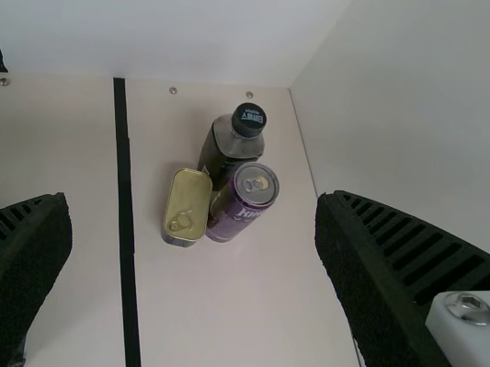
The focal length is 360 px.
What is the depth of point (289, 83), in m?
0.678
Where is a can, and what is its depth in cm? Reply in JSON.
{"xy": [250, 192], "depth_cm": 40.0}
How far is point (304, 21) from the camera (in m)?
0.547
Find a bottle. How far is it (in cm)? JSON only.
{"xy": [233, 143], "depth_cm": 44.7}
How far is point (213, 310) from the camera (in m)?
0.483
